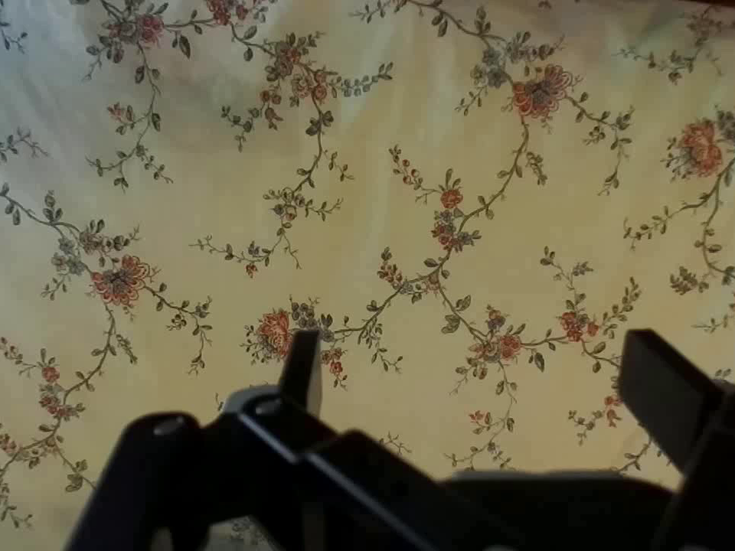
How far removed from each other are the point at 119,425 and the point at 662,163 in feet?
1.539

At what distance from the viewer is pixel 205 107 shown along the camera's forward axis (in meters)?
0.427

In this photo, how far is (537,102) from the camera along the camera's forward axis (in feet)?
1.342

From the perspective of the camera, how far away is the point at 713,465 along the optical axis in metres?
0.089

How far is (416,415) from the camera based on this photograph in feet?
1.447

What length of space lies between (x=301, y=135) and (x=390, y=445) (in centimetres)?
25.1

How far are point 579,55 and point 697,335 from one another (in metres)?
0.224

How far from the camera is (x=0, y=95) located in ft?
1.425

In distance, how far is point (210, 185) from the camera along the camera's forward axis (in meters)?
0.434

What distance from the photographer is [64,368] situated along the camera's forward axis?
1.512 feet

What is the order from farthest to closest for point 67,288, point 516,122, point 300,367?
point 67,288 → point 516,122 → point 300,367

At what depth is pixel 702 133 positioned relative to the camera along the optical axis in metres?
0.402

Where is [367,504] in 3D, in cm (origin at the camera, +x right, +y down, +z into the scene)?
(0.0, 3.3, 8.1)

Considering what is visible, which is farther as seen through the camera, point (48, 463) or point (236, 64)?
point (48, 463)

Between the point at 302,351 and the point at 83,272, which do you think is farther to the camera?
the point at 83,272

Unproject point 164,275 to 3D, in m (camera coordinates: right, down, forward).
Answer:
(-0.160, 0.000, 0.446)

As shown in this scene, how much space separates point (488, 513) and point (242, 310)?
38.5 centimetres

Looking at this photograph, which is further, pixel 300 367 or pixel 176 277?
pixel 176 277

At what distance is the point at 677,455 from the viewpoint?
0.133 m

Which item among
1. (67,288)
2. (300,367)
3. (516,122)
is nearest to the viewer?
(300,367)

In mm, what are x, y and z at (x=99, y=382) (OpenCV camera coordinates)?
(-219, 88, 460)

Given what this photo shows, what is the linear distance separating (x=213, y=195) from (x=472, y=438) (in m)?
0.277

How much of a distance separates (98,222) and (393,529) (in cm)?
43.1
